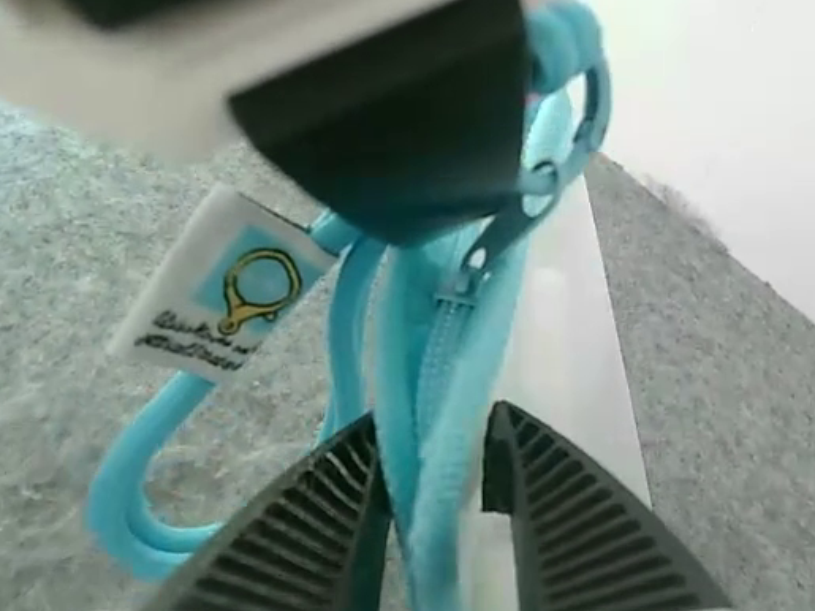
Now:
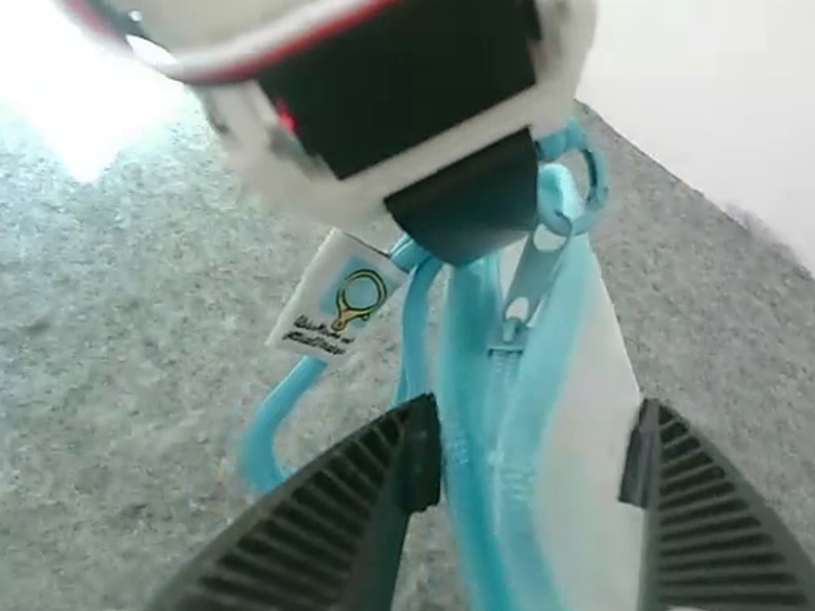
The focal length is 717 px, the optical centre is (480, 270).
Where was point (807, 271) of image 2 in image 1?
[725, 247]
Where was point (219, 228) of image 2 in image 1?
[76, 176]
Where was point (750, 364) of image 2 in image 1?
[666, 340]
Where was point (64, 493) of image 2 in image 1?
out of view
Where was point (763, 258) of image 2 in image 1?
[681, 233]
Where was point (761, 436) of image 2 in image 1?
[677, 413]
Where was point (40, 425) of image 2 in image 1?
out of view
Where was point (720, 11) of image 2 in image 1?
out of view
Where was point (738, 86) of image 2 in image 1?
[659, 53]
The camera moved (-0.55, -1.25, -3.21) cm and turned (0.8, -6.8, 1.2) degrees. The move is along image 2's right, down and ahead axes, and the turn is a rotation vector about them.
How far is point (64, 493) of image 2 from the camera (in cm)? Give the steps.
Same point in image 1: out of view, so can't triangulate
Depth by eye: about 27.5 cm
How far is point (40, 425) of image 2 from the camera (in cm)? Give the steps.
Same point in image 1: out of view, so can't triangulate
Depth by eye: about 29.0 cm
